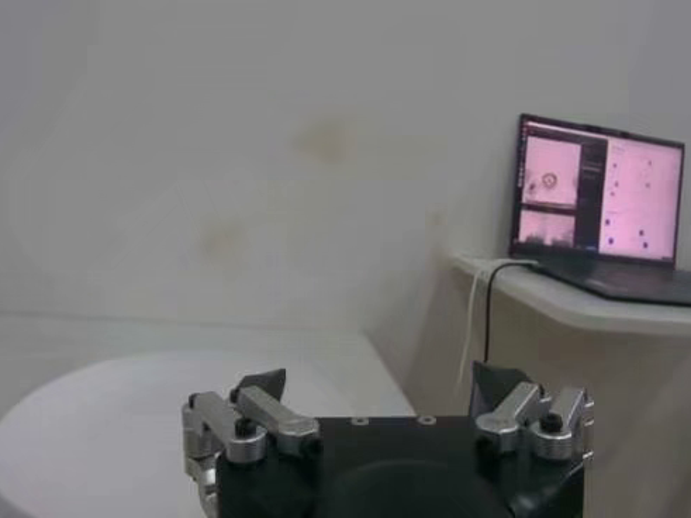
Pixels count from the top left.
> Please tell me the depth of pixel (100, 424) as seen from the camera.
17.7 inches
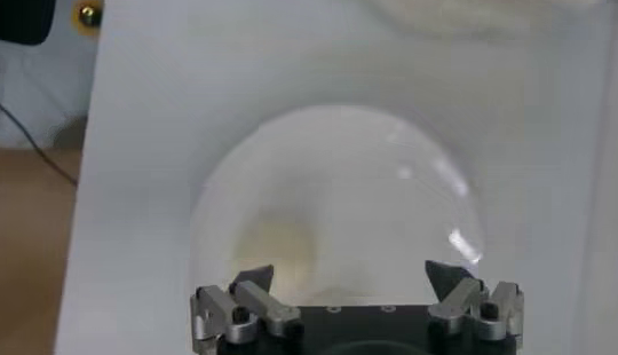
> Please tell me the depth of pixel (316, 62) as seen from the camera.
15.8 inches
